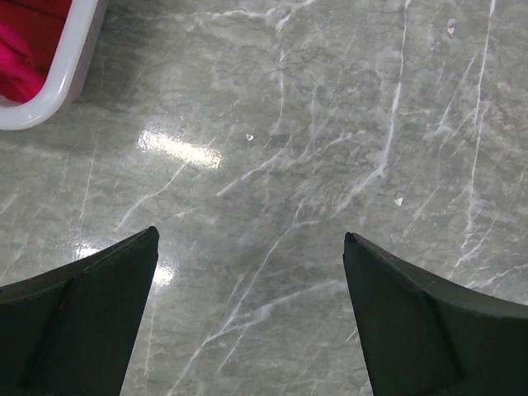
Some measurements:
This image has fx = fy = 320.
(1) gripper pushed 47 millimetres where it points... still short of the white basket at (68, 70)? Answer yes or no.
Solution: yes
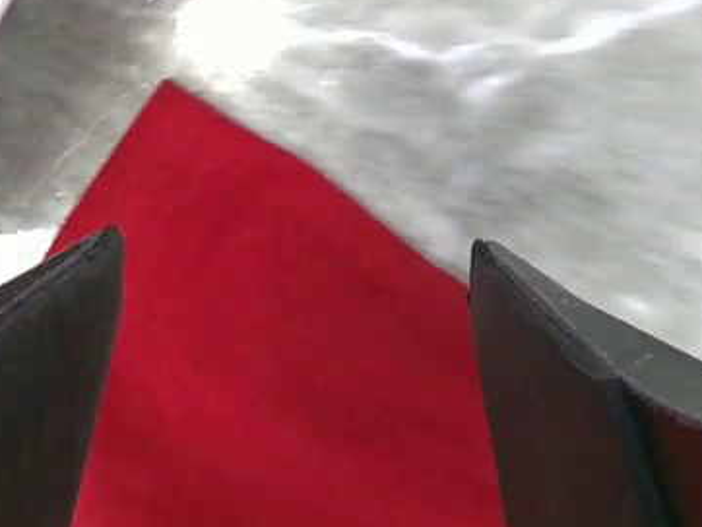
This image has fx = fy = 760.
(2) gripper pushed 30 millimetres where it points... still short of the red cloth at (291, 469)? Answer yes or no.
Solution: no
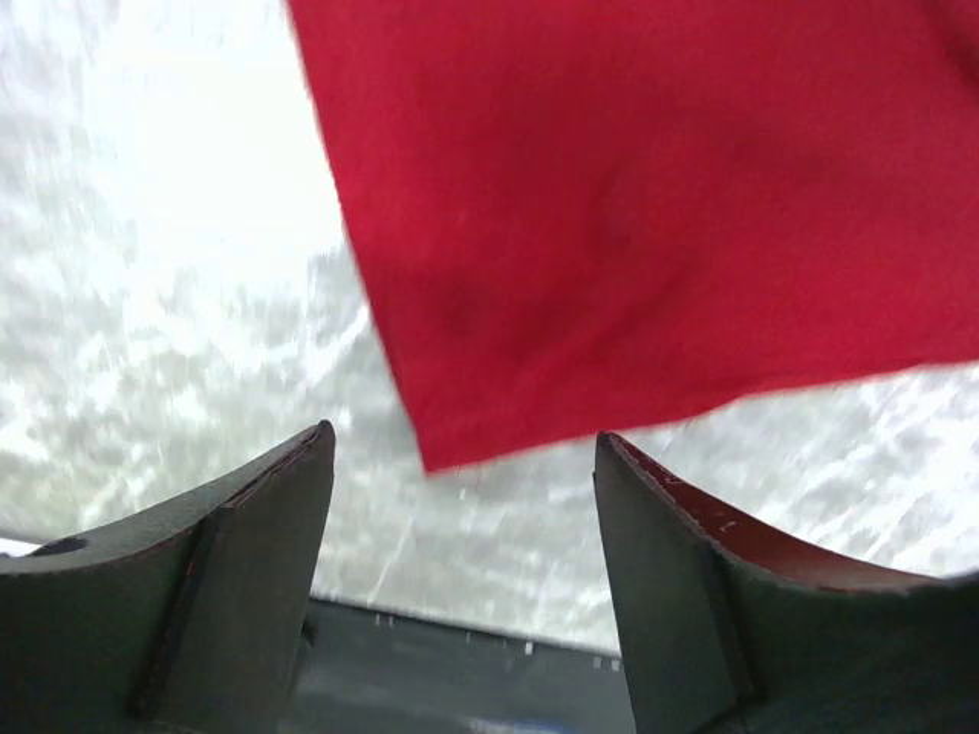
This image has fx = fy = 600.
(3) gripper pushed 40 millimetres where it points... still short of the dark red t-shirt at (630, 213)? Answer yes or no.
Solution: yes
